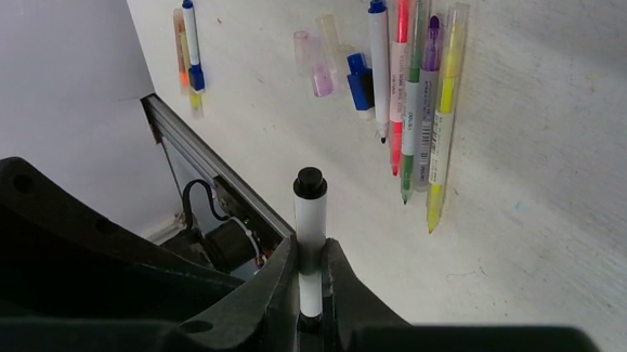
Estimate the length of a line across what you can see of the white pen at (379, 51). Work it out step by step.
Physical size ≈ 8.6 cm
Edge pixels: (377, 0), (384, 142)
Size in the image = sqrt((384 - 377)^2 + (142 - 0)^2) = 142 px
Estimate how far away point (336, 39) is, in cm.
27.0
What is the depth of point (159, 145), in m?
0.786
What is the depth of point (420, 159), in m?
0.250
